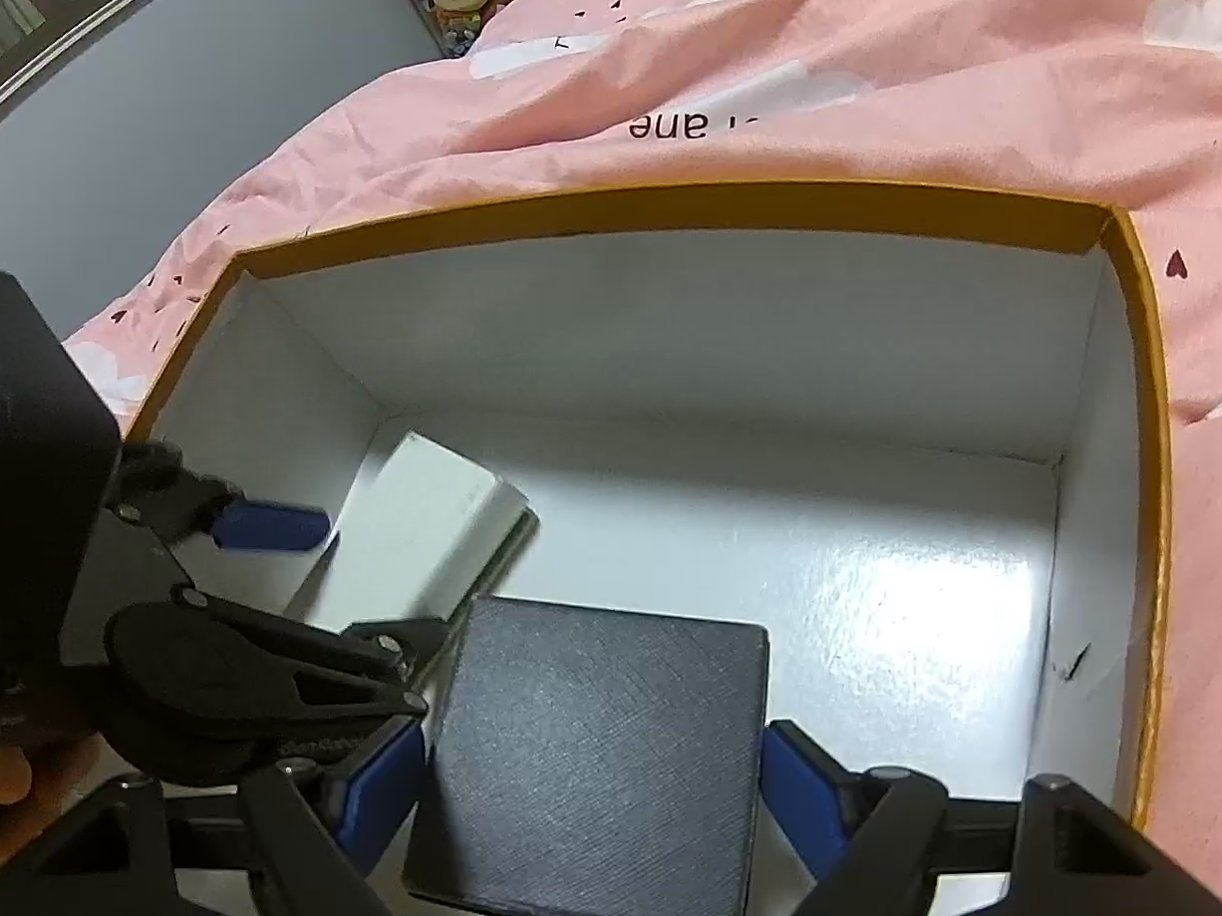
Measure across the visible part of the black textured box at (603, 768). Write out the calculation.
Actual size ≈ 6.2 cm
Endpoints: (428, 750), (757, 785)
Apparent size = √((757 - 428)² + (785 - 750)²) = 331 px
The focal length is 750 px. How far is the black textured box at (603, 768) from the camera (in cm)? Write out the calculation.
Distance from the camera = focal length × actual size / apparent size = 750 × 6.2 / 331 = 14.0 cm
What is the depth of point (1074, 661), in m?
0.147
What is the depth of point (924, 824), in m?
0.079
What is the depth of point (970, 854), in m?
0.080
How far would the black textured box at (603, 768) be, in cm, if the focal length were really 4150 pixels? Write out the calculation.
Distance from the camera = focal length × actual size / apparent size = 4150 × 6.2 / 331 = 77.7 cm
